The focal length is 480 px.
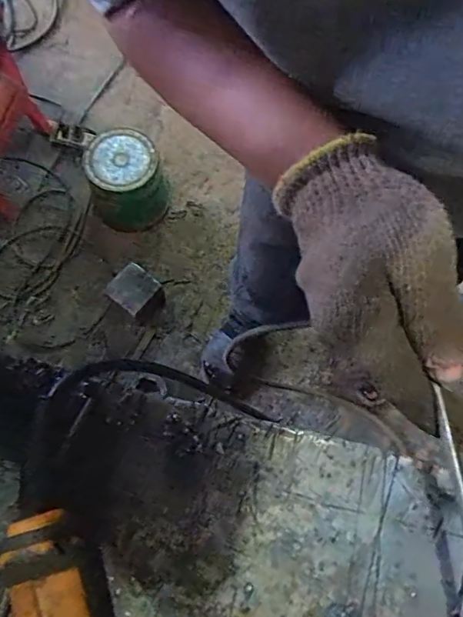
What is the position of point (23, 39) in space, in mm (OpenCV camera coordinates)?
(-580, -749, 1346)

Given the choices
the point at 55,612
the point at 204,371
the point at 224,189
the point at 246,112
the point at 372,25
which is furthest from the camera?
the point at 224,189

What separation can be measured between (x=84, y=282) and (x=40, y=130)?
0.417 metres

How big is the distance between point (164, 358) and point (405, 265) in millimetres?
979

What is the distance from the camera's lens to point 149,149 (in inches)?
43.84

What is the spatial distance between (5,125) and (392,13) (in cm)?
114.1

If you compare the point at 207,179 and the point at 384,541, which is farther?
the point at 207,179

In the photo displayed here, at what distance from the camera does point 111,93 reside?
1.368m

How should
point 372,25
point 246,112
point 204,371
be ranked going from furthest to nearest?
1. point 204,371
2. point 246,112
3. point 372,25

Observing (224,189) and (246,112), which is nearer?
(246,112)

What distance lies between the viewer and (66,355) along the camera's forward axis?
1.106 metres

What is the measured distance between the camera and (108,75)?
139.4cm

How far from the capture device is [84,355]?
110.9cm

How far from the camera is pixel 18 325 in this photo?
1121mm

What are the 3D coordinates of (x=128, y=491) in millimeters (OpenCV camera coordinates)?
(-52, 93, 244)

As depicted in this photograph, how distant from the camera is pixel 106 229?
1261mm

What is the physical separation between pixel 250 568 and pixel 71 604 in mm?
86

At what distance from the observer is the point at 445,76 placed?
0.239 metres

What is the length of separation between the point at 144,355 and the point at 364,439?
544 millimetres

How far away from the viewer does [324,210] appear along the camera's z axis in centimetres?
24.0

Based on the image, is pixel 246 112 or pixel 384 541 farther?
pixel 246 112

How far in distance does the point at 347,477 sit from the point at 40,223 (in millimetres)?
1151

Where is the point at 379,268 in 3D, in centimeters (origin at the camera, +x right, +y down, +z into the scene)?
(6.5, -1.8, 21.4)
